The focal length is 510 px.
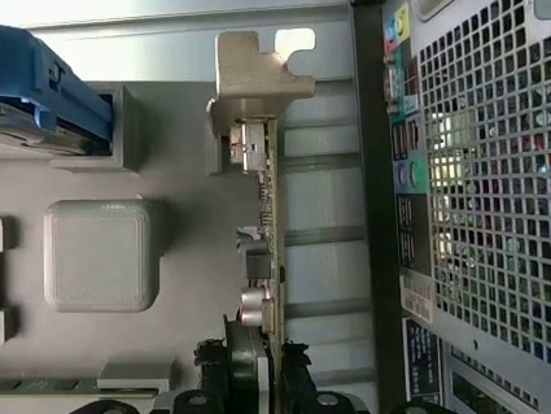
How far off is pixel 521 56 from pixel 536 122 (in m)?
0.021

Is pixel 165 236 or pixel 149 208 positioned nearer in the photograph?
pixel 149 208

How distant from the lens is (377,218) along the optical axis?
0.267 m

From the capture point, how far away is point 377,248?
10.57 inches

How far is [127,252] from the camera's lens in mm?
127

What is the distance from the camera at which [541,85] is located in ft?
0.487

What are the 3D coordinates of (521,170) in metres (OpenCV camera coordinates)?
(0.074, -0.011, 0.161)

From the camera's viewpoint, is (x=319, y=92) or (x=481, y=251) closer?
(x=481, y=251)

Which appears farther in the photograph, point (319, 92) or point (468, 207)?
point (319, 92)

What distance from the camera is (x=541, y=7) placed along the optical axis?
0.129m

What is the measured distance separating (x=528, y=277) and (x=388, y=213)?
0.356 feet

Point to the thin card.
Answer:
[267, 217]

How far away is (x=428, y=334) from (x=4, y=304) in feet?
0.730

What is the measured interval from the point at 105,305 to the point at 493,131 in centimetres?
13.6

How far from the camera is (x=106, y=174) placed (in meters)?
0.261

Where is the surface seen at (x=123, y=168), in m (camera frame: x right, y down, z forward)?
(-0.070, -0.018, 0.231)

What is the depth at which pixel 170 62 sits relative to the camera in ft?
0.884

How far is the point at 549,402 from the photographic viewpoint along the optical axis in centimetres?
15.7
